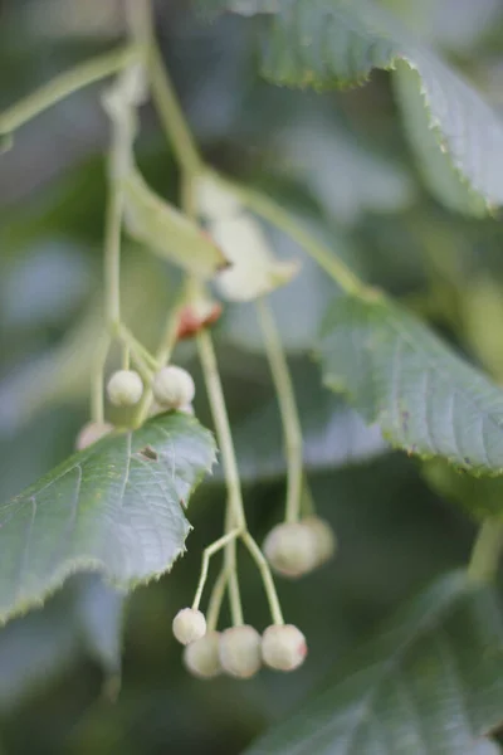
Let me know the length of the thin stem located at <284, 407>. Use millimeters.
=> 40
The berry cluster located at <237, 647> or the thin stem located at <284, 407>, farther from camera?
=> thin stem
